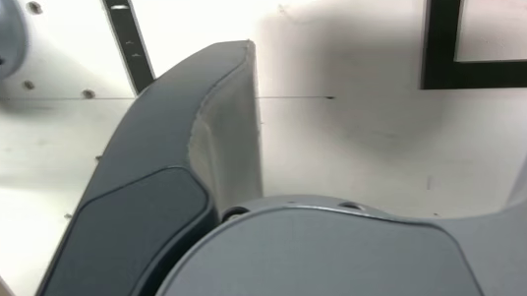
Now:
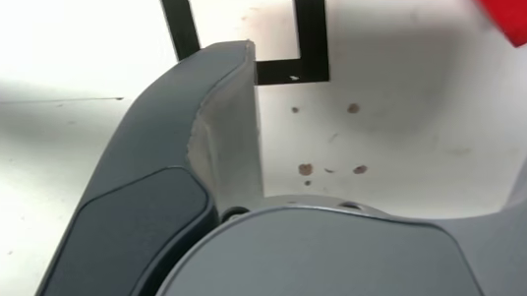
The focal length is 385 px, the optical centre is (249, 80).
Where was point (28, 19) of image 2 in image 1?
[248, 2]
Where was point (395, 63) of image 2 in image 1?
out of view
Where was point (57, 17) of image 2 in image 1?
[287, 1]
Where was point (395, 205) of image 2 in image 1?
out of view
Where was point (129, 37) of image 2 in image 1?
[370, 27]
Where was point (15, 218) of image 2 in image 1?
hidden
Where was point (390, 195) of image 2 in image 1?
out of view
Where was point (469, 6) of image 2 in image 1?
out of view
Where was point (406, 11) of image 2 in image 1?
out of view
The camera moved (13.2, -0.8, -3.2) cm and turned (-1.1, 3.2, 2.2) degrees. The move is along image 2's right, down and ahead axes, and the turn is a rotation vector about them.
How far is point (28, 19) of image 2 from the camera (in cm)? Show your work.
In image 1: (248, 2)
Lens distortion: small
Corrected for the turn = (248, 2) rotated by (1.1, -3.2, -2.2) degrees = (223, -5)
Parallax in x = 223 - 28 = 195 px
Pixels from centre = 223 - 249 = -26 px
Depth = (focal length * move right - pixels from centre * move ahead) / parallax = (385 * 13.2 - (-26) * (-3.2)) / 195 = (5082 - 83.2) / 195 = 4998.8 / 195 = 25.6 cm
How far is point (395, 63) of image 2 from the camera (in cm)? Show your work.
In image 1: out of view, so can't triangulate
Estimated depth ~ 23.3 cm
